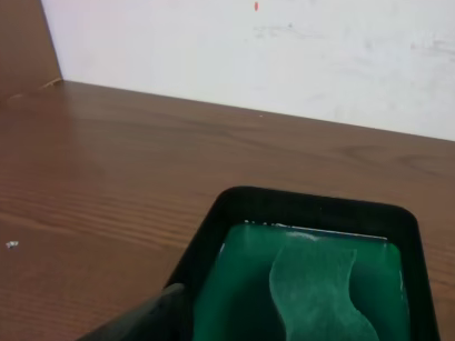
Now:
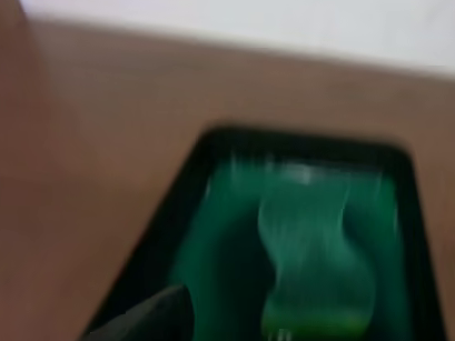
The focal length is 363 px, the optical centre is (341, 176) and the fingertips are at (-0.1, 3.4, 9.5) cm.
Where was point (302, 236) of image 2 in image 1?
[312, 295]
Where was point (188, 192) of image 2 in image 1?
[205, 252]
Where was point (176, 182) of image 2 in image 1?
[194, 243]
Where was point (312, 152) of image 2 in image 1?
[321, 216]
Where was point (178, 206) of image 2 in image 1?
[194, 266]
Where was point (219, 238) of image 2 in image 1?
[232, 300]
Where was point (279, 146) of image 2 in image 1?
[292, 208]
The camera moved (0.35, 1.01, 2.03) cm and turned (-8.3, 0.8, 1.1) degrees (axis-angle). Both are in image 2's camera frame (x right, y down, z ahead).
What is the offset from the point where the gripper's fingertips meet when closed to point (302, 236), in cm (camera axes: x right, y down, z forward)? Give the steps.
Match in image 1: (312, 295)
Lens distortion: small
With the camera's turn undone = (312, 295) rotated by (8.3, -0.8, -1.1) degrees = (310, 240)
Parallax in x = 310 - 302 = 8 px, too small to triangulate
Estimated depth: about 28.7 cm
Right of the camera = (x - centre x) * depth / focal length = (302 - 341) * 28.7 / 363 = -3.1 cm
Down from the camera = (y - centre y) * depth / focal length = (236 - 176) * 28.7 / 363 = 4.7 cm
From the fingertips = (right, down, depth) - fingertips = (-3.1, 4.7, 28.7) - (-0.1, 3.4, 9.5) = (-3.0, 1.3, 19.2) cm
Would closing now pinch that exact spot? no
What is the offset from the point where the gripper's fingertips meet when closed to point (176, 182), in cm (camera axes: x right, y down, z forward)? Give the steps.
Match in image 1: (194, 243)
Lens distortion: small
With the camera's turn undone = (194, 243) rotated by (8.3, -0.8, -1.1) degrees = (191, 193)
Parallax in x = 191 - 176 = 15 px
Pixels from centre = 191 - 341 = -150 px
Depth = (focal length * move right - pixels from centre * move ahead) / parallax = (363 * 0.35 - (-150) * 2.03) / 15 = (127.05 - (-304.5)) / 15 = 431.55 / 15 = 28.8 cm
Right of the camera = (x - centre x) * depth / focal length = (176 - 341) * 28.8 / 363 = -13.1 cm
Down from the camera = (y - centre y) * depth / focal length = (182 - 176) * 28.8 / 363 = 0.5 cm
From the fingertips = (right, down, depth) - fingertips = (-13.1, 0.5, 28.8) - (-0.1, 3.4, 9.5) = (-13.0, -2.9, 19.3) cm
Would closing now pinch that exact spot? no
